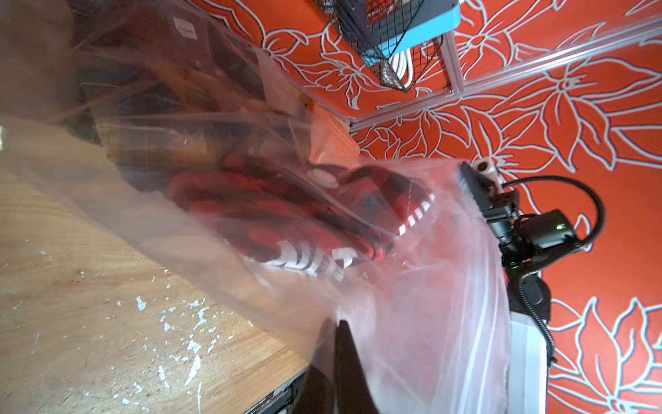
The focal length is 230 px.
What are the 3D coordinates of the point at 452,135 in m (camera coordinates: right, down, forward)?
(0.407, -0.210, 0.802)

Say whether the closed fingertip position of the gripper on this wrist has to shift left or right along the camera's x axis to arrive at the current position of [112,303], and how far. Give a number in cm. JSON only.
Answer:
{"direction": "left", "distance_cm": 30.0}

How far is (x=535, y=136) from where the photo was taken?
26.58 inches

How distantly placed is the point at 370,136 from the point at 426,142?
23.0 centimetres

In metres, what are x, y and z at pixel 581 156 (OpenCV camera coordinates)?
(0.660, -0.112, 0.618)

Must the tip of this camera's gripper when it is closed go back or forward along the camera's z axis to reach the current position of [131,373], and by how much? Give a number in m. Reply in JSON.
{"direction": "forward", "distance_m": 0.226}

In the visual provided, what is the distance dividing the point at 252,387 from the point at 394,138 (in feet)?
2.742

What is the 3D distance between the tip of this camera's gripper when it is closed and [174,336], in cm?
40.2

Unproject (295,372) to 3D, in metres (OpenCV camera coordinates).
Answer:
(-0.094, 0.389, 0.564)

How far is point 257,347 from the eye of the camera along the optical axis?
48.7cm

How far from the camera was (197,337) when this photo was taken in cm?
39.3

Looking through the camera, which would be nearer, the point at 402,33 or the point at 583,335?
the point at 402,33

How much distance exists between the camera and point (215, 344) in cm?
41.7

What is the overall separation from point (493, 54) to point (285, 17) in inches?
22.81

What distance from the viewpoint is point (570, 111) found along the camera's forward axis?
0.639 meters

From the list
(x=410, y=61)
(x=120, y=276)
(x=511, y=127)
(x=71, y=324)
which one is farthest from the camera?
(x=511, y=127)

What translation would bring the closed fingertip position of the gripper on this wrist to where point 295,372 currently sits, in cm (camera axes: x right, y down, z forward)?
(-9.5, 33.9, 46.8)

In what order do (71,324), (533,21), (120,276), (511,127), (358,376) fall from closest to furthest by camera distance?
(358,376)
(71,324)
(120,276)
(533,21)
(511,127)

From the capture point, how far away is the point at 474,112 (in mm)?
771

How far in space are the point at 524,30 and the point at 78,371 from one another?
1.034m

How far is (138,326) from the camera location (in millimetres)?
333

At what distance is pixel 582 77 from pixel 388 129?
55.3 centimetres

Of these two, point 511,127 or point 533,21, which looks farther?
point 511,127

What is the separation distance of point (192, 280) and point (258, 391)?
27.0 cm

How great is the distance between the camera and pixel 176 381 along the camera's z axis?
0.362 metres

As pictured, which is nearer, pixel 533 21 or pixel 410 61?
pixel 410 61

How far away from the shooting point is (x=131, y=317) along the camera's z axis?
1.072ft
